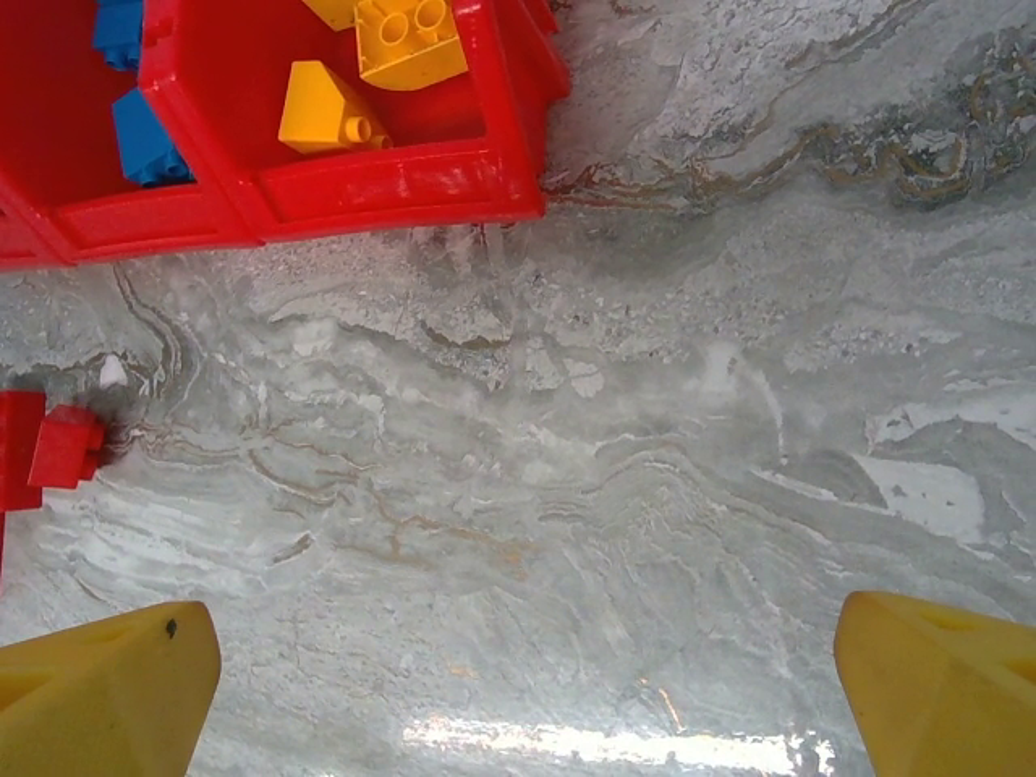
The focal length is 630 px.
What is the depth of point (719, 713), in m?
0.200
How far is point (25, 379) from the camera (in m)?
0.356
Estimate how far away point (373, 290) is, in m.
0.265
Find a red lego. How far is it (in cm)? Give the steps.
Location: (70, 441)
Opposite edges: (58, 488), (78, 408)
Apparent span = √((78 − 58)² + (488 − 408)²) = 82 px
Actual span ≈ 4.0 cm
Distance from the camera = focal length × actual span ÷ apparent span = 630 × 4.0 ÷ 82 = 30.7 cm
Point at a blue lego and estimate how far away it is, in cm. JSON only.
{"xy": [152, 162], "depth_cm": 27.6}
